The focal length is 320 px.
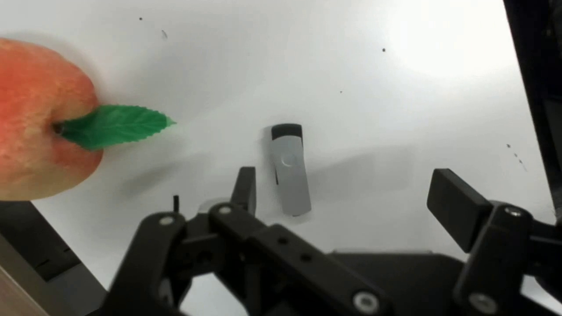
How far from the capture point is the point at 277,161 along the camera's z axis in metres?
0.20

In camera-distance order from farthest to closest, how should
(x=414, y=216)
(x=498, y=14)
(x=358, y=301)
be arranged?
(x=414, y=216), (x=498, y=14), (x=358, y=301)

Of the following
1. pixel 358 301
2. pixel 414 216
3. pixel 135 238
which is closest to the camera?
pixel 358 301

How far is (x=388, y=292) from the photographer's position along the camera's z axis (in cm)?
7.9

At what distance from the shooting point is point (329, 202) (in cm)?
21.4

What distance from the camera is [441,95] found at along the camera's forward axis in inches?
7.56

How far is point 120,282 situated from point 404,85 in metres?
0.17

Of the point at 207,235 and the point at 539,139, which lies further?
the point at 539,139

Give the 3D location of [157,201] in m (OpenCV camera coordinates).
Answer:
(-0.085, 0.028, 0.219)

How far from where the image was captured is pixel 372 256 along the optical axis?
0.10 m

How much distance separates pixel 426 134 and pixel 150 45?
17.6 centimetres

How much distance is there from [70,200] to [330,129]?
0.597ft

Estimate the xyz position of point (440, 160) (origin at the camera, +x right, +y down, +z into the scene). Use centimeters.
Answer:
(9.9, 0.1, 20.3)

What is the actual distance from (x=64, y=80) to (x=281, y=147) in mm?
115

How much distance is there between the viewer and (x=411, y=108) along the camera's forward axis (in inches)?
7.67

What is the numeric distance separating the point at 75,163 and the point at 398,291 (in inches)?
6.10

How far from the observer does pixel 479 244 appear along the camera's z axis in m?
0.09

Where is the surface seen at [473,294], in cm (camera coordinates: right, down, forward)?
(4.1, 2.9, 7.0)

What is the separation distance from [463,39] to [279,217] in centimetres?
15.5

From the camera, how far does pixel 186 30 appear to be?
7.48 inches

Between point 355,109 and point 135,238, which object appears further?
point 355,109

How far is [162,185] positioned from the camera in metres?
0.22

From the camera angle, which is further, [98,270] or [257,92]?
[98,270]
